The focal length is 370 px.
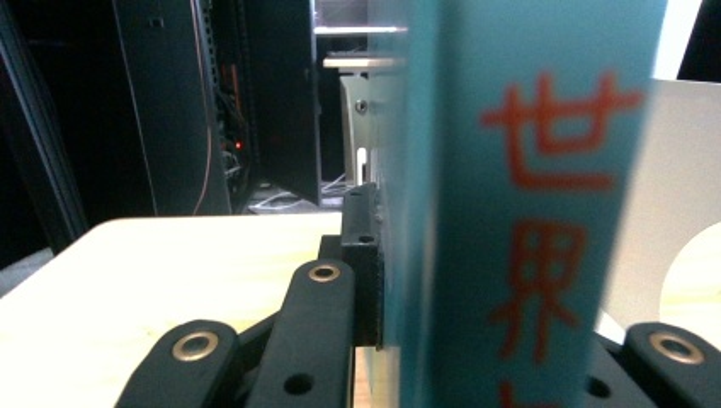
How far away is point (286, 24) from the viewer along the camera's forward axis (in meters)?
1.524

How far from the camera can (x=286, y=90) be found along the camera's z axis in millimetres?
1656

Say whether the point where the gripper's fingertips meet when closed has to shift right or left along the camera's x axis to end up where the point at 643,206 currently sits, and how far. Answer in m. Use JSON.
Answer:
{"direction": "right", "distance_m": 0.181}

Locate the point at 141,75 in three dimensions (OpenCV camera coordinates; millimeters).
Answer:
(-696, -410, 1166)

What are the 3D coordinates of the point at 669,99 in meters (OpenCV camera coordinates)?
(0.191, -0.065, 0.226)

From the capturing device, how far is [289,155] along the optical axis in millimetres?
1786

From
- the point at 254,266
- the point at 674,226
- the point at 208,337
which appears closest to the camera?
the point at 208,337

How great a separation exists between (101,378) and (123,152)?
1203mm

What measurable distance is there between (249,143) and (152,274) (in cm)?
168.2

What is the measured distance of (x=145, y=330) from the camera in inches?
10.70

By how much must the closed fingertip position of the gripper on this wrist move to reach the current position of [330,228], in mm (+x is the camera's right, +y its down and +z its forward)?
(-44, 20, 310)

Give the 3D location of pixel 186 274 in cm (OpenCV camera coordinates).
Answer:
(-16.1, 6.5, 33.9)

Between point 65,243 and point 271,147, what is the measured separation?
3.238 ft

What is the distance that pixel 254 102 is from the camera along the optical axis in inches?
75.28

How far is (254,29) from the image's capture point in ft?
5.654

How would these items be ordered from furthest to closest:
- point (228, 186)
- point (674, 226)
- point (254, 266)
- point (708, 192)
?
point (228, 186)
point (254, 266)
point (674, 226)
point (708, 192)

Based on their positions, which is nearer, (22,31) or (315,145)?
(22,31)

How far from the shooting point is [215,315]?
287mm

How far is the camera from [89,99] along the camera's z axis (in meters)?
1.141

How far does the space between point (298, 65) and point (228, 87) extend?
534mm

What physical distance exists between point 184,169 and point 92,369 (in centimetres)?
118.2

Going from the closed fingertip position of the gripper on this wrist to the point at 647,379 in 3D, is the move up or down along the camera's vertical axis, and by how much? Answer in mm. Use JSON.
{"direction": "down", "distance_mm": 22}

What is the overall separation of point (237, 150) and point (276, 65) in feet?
1.439

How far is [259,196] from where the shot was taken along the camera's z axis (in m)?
2.018

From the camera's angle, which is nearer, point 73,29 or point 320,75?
point 73,29

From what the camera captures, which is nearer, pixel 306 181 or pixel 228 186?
pixel 228 186

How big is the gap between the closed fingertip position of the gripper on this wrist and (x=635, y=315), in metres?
0.241
